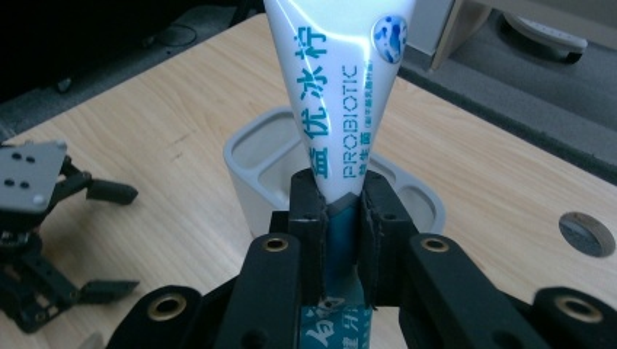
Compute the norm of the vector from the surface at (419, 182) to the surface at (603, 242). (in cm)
approximately 25.5 cm
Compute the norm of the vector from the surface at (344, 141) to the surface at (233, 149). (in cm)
approximately 16.2 cm
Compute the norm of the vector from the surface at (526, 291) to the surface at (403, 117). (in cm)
approximately 23.0 cm
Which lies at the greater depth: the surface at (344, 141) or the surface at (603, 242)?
the surface at (603, 242)
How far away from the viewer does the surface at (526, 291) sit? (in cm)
approximately 27.9 cm
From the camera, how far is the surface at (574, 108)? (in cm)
approximately 128.7 cm
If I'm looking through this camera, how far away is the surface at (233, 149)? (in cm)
approximately 23.0 cm
